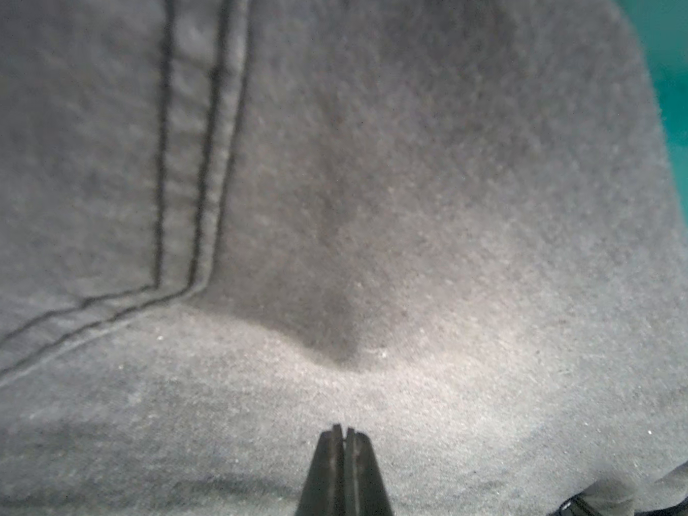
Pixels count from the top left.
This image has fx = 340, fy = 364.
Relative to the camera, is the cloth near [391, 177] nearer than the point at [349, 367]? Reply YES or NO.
YES
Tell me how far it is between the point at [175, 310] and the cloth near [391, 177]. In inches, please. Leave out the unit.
2.5
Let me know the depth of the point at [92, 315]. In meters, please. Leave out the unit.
0.082
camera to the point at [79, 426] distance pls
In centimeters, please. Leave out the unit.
9.6
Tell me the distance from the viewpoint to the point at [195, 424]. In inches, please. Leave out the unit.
4.4
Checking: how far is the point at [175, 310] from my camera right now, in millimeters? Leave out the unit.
90
